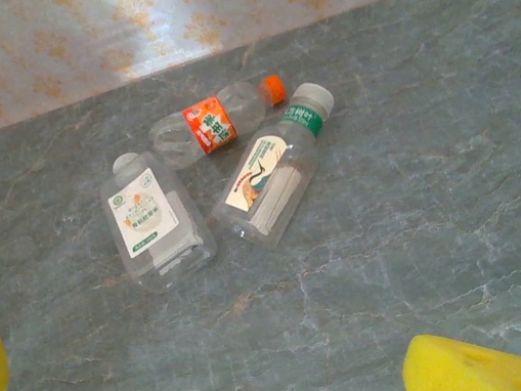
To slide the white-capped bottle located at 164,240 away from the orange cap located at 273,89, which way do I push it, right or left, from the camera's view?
left

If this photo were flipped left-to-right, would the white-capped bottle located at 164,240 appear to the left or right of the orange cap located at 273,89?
right

